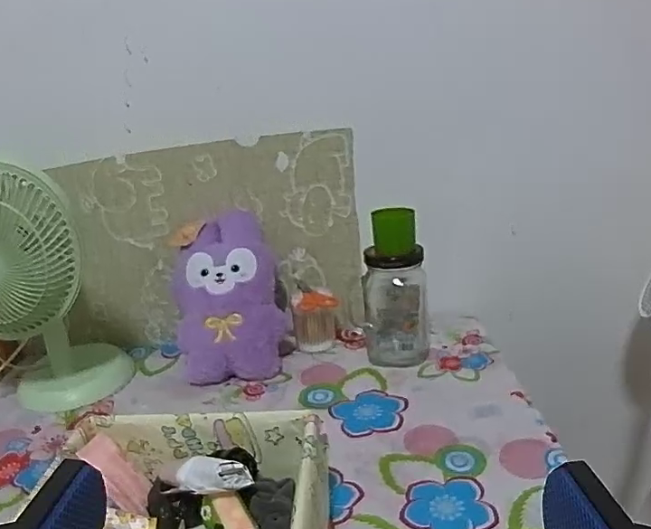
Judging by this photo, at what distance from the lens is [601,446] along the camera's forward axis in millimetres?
885

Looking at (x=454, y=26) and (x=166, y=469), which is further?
(x=454, y=26)

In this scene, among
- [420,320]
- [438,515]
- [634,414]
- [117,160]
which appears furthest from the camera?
[634,414]

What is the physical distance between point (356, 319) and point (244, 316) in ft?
0.632

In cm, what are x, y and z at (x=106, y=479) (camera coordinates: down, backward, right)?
(16.3, -38.3, -17.0)

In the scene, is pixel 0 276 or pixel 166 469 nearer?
pixel 166 469

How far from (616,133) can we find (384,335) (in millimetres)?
465

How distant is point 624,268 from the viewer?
791 mm

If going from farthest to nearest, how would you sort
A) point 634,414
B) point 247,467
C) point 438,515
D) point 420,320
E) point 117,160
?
point 634,414 > point 117,160 > point 420,320 > point 438,515 > point 247,467

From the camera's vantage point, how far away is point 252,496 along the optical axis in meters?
0.355

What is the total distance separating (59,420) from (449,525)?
0.474m

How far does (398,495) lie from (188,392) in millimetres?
314

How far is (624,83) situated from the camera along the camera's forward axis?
2.334 ft

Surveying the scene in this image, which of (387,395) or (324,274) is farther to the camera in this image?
(324,274)

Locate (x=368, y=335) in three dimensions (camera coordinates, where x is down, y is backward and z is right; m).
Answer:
(0.085, -0.670, 0.052)

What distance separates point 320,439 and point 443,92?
0.511 meters

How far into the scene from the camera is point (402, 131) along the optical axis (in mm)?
731

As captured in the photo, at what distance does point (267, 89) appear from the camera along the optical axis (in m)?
0.710

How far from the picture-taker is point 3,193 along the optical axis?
1.693 feet

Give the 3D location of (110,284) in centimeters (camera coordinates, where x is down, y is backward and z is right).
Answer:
(2.6, -77.6, -31.5)

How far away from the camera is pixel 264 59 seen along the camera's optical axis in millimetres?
698

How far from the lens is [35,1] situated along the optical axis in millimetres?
651

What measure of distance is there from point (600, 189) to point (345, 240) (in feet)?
1.284
